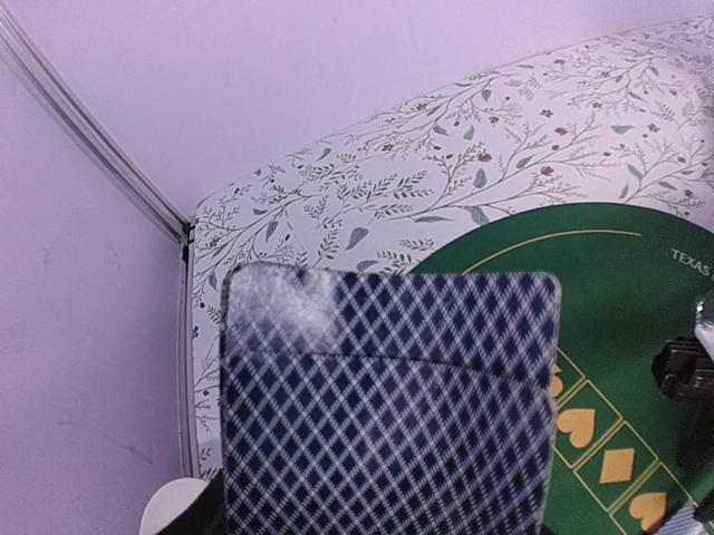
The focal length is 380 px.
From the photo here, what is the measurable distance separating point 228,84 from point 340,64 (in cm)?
14.9

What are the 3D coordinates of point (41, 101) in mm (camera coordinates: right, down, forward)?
(-385, -198, 330)

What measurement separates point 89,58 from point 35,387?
37.6cm

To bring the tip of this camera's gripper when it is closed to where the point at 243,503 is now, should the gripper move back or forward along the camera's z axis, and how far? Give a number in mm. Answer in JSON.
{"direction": "back", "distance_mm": 36}

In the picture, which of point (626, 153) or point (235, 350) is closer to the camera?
point (235, 350)

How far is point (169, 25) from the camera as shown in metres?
0.351

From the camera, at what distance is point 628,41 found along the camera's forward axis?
450 mm

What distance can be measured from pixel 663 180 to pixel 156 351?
61.8cm

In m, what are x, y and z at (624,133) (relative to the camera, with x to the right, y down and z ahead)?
(0.322, -0.154, 0.356)

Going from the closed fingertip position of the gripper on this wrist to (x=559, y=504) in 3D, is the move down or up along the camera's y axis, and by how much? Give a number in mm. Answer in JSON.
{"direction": "down", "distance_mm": 117}

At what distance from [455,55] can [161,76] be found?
40.1 centimetres

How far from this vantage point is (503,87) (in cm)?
46.9

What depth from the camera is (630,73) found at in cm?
40.8

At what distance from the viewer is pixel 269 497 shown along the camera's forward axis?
0.187 ft

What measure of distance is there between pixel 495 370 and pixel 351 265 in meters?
0.331

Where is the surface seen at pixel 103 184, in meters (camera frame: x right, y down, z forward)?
(-0.337, -0.105, 0.428)

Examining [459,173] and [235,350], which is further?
[459,173]

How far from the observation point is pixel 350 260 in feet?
1.276

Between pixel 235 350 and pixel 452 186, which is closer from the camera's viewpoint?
pixel 235 350

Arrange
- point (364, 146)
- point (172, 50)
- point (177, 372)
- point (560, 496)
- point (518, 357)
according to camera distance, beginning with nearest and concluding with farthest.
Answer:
point (518, 357), point (560, 496), point (172, 50), point (177, 372), point (364, 146)

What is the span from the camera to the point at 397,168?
0.443 m

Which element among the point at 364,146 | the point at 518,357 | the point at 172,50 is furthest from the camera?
the point at 364,146

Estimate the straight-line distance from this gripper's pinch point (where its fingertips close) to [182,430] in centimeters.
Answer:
37.9

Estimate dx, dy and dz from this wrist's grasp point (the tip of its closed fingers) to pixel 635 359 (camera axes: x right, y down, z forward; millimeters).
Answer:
(220, 24, 141)

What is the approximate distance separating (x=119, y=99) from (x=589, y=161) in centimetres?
57.2

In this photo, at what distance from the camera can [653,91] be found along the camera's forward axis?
37.5 cm

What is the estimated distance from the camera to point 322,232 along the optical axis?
425 mm
